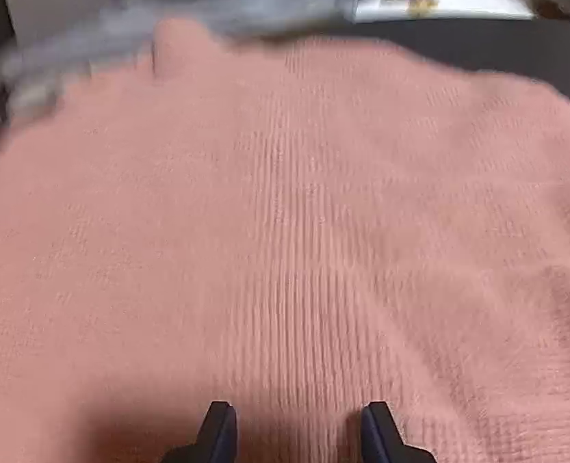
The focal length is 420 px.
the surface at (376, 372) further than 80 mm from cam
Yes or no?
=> Yes.
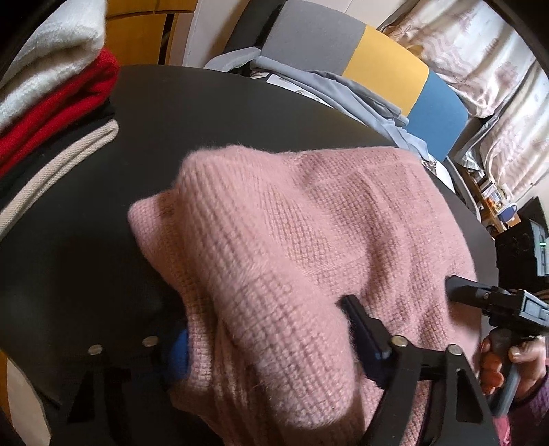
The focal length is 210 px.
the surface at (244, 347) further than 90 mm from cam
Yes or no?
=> No.
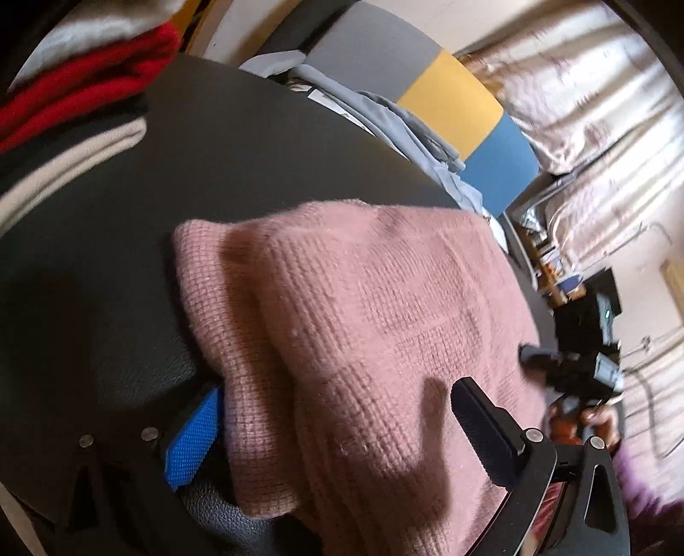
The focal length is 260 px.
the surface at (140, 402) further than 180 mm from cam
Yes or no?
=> No.
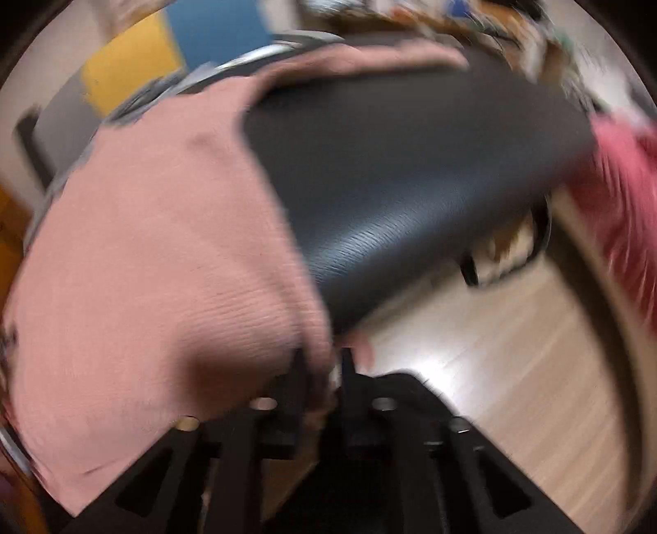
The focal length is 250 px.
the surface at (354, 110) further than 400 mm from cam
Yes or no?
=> No.
